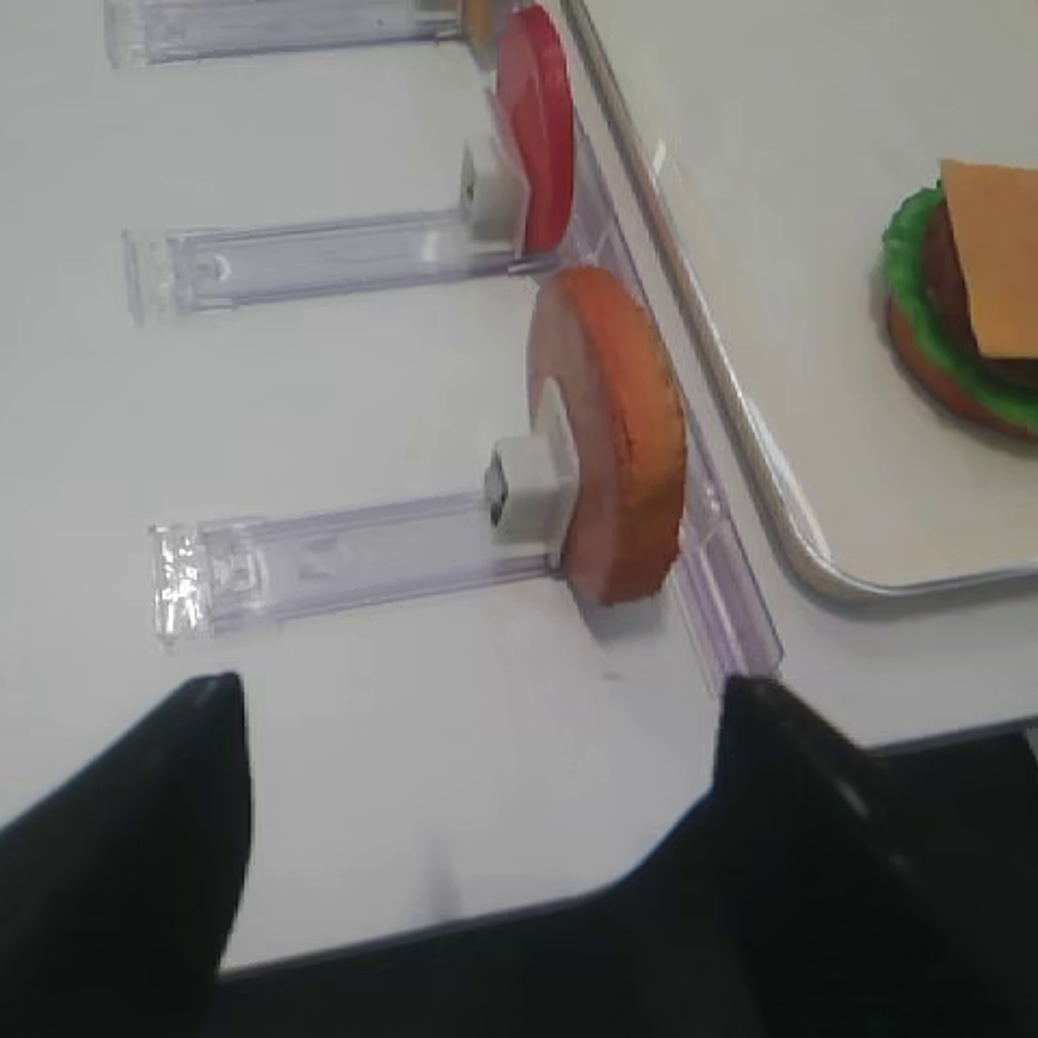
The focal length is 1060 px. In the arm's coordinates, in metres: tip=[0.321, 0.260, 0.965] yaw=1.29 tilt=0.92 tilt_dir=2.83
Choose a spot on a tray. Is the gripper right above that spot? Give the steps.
Tray: at (779, 124)
Spot straight below the gripper: (450, 953)
Error right in the image ≈ 0.143 m
Error up in the image ≈ 0.328 m
Image right, in the arm's axes = (cos(yaw), sin(yaw)) = (cos(1.29), sin(1.29)) = (0.277, 0.961)
Image up, in the arm's axes = (-sin(yaw), cos(yaw)) = (-0.961, 0.277)
Move = error right * image right + error up * image up = 0.143 * (0.277, 0.961) + 0.328 * (-0.961, 0.277) = (-0.276, 0.228) m
New position = tip + move = (0.321, 0.260) + (-0.276, 0.228) = (0.045, 0.488) m
Distance to move = sqrt((-0.276)^2 + 0.228^2) = 0.358 m
Lined up (within 0.02 m)? 0.358 >= 0.02, so no
